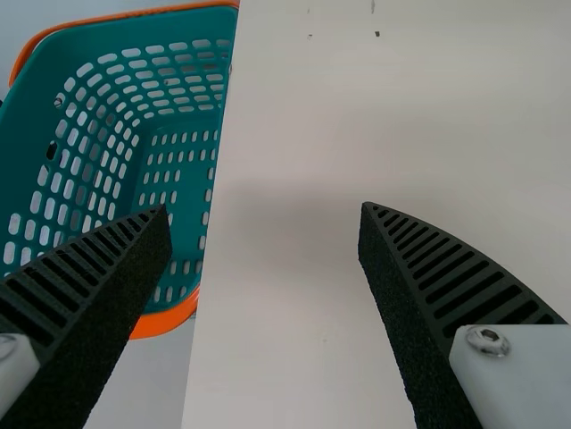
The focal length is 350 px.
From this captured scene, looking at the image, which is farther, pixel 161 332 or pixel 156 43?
pixel 156 43

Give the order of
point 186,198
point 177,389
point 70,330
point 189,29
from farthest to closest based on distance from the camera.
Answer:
point 186,198 > point 189,29 > point 177,389 > point 70,330

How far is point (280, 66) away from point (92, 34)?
0.991ft

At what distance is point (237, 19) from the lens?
0.331 m

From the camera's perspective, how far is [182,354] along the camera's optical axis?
408 millimetres

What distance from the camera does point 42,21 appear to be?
58.1cm

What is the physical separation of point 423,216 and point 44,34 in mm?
486

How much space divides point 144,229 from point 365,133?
7.62 inches

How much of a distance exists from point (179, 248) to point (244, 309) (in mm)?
299

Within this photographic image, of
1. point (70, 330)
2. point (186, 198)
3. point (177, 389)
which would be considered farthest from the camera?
point (186, 198)

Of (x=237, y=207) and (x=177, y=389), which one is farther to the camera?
(x=177, y=389)

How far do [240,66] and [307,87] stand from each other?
0.217 feet

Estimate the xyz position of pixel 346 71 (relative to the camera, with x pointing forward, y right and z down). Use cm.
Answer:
(28.6, 5.0, -11.3)

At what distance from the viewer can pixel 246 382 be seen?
20.5 cm

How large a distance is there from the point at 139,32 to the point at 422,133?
38.9 cm

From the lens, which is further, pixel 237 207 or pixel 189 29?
pixel 189 29

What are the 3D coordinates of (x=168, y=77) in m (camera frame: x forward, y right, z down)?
(0.509, -0.173, -0.193)

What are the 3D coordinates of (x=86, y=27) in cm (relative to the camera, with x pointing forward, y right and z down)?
(43.6, -25.2, -23.0)

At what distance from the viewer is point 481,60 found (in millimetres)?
270

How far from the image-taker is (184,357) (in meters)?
0.406

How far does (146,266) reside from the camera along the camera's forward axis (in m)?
0.111

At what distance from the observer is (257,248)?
9.35 inches

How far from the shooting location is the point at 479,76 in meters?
0.264
